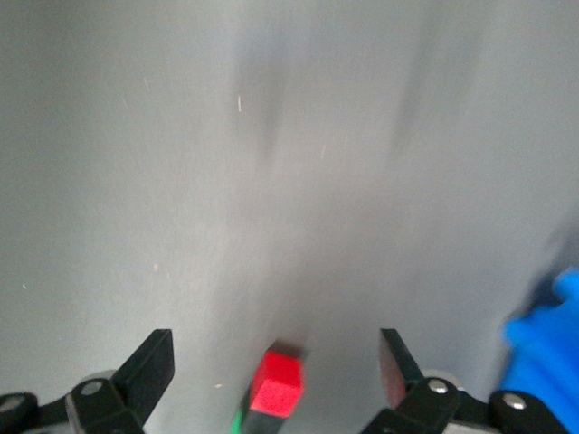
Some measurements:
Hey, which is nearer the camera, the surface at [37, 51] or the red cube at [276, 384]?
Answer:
The surface at [37, 51].
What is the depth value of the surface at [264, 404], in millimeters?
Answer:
289 millimeters.
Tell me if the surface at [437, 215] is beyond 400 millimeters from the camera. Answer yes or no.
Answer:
No.
